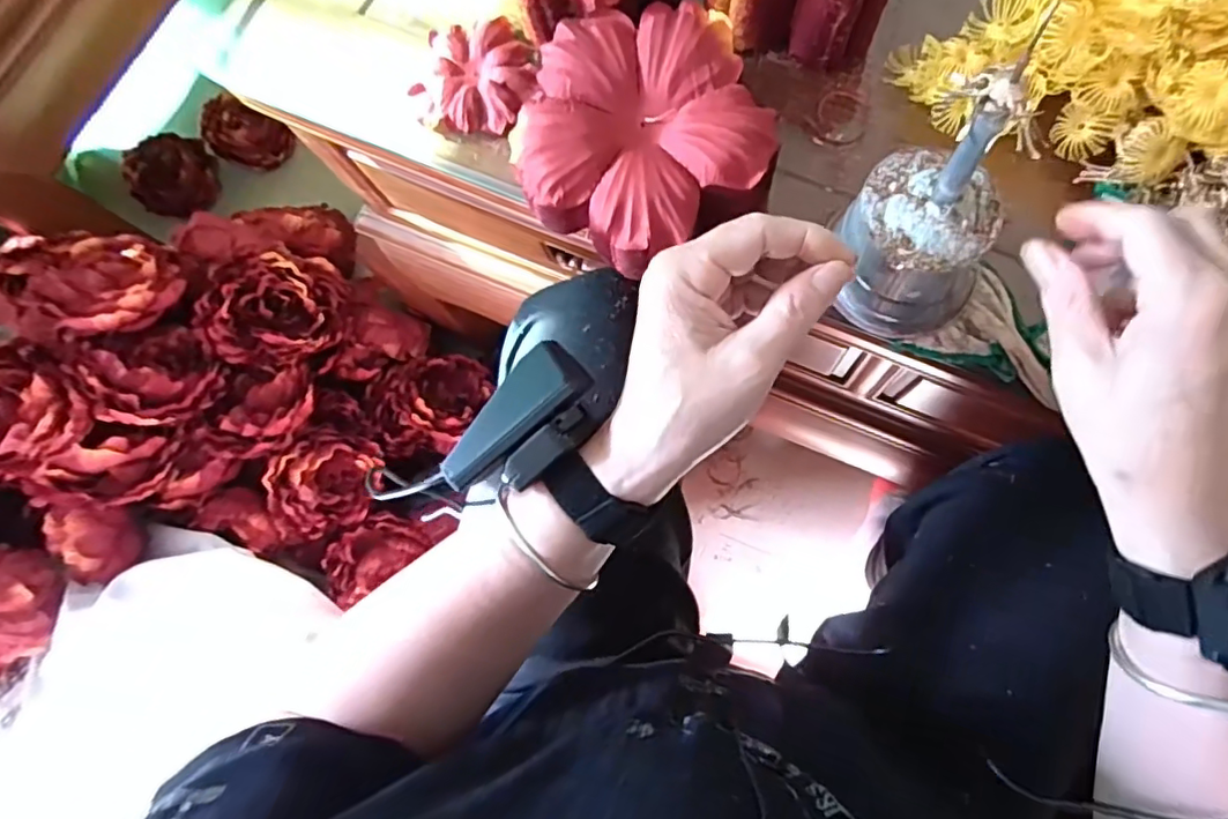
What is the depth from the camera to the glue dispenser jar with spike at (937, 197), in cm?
30.5
